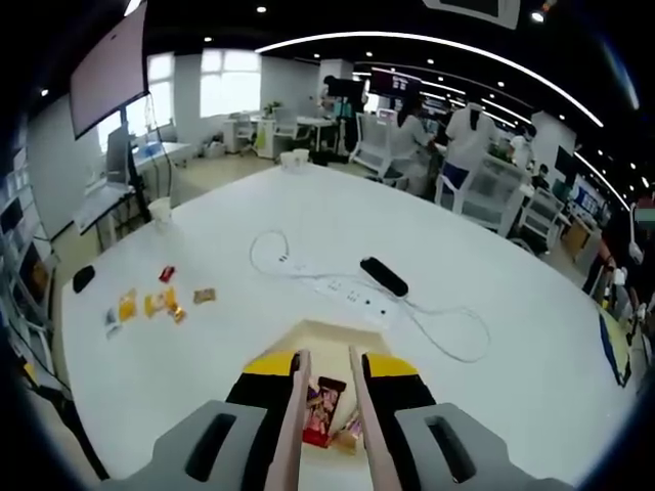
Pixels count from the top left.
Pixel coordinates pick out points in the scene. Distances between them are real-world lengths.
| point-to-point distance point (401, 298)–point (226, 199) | 61.1 cm |
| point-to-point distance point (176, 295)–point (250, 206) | 36.8 cm |
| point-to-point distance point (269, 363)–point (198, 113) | 524.9 cm |
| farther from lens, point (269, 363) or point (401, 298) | Point (401, 298) |
